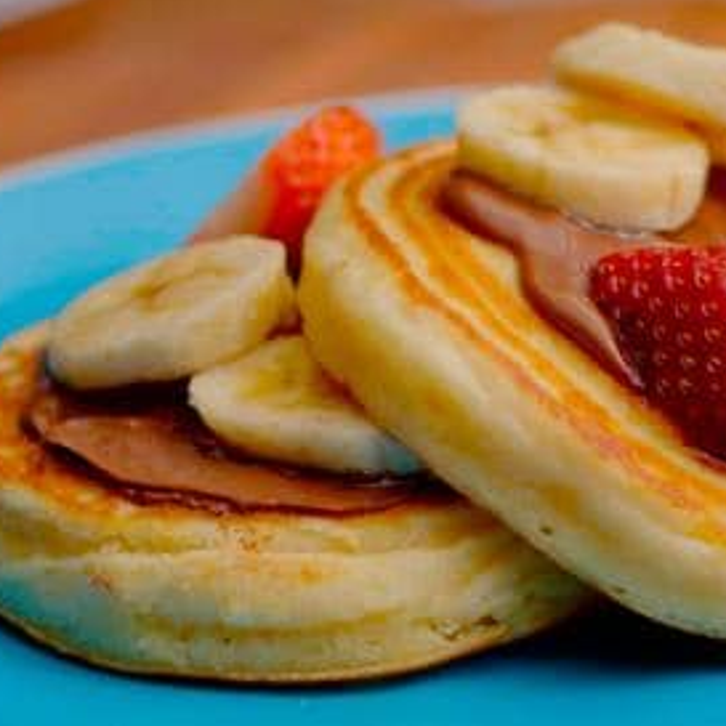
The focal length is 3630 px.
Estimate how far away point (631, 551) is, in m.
0.423
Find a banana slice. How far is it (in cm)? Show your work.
Pixel: (583, 155)
Opposite edges: (458, 121), (703, 190)
Apparent size = √((703 − 458)² + (190 − 121)²) = 255 px
Physical size ≈ 3.3 cm
Depth = focal length × physical size / apparent size = 3630 × 3.3 / 255 = 47.0 cm
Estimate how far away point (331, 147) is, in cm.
50.3
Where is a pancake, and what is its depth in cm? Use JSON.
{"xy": [642, 472], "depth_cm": 42.4}
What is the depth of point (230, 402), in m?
0.444
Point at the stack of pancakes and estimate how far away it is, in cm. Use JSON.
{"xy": [493, 485], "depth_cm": 43.0}
